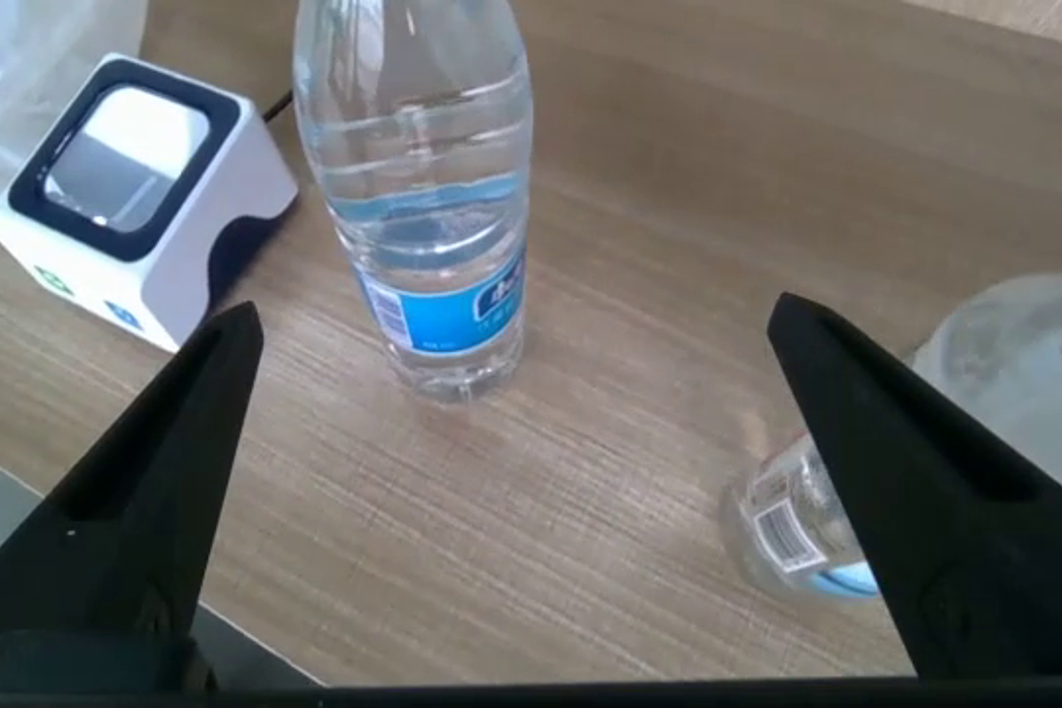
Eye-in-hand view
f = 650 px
Is the white barcode scanner located at (142, 205) more than 84 millimeters wide, edge to edge? (Y/N) -> Y.
In this picture, how far from the camera is the bottle located at (413, 101) in millimetres? Answer in a sentence. -> I'd estimate 147 millimeters.
Depth to the white barcode scanner located at (142, 205), please. Give it in millimetres. Tell me briefly. -> Roughly 287 millimeters from the viewpoint.
